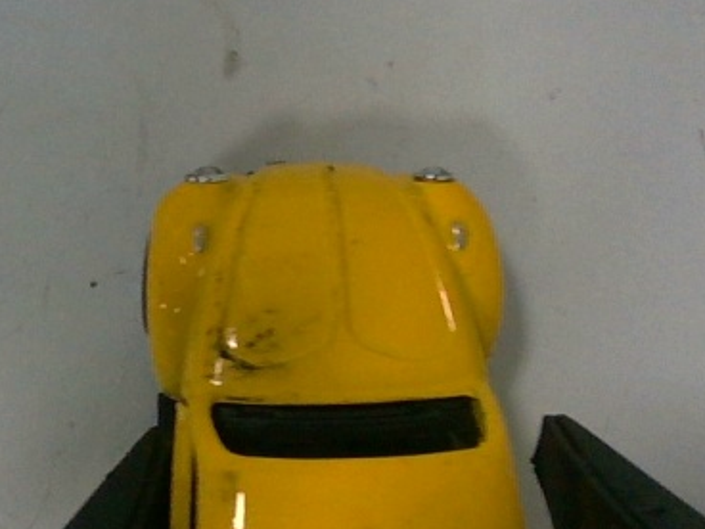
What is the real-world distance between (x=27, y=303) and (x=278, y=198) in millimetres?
43

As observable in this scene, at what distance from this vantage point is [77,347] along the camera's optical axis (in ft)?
0.353

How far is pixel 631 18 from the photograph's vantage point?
0.491 ft

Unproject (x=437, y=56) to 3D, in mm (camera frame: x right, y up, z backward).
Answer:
(15, 37, -137)

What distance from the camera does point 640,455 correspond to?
0.424 feet

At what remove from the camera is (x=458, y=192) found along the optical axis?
0.339ft

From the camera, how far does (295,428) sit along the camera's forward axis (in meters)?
0.084

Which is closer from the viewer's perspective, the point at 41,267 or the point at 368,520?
the point at 368,520

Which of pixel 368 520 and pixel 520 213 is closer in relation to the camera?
pixel 368 520

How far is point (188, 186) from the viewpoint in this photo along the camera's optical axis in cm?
9.6

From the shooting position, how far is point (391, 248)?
94 mm

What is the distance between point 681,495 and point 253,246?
85 mm

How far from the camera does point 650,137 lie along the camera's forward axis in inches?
5.67

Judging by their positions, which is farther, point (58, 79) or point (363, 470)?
point (58, 79)

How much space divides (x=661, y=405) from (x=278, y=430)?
76 mm

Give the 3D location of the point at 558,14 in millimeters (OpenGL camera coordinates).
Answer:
(38, 46, -146)

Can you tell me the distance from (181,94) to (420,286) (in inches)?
2.18

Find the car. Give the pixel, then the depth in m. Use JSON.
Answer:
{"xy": [338, 470], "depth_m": 0.082}
